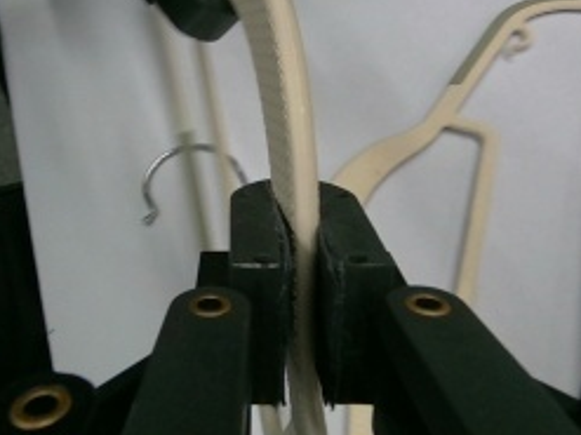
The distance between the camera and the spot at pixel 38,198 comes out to 23 cm.
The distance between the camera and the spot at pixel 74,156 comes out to 25 cm.
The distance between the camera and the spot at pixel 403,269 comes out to 22 cm.
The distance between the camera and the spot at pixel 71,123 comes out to 26 cm.
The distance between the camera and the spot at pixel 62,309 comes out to 20 cm.
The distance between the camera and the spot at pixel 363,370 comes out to 8 cm.
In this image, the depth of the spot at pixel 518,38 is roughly 30 cm.
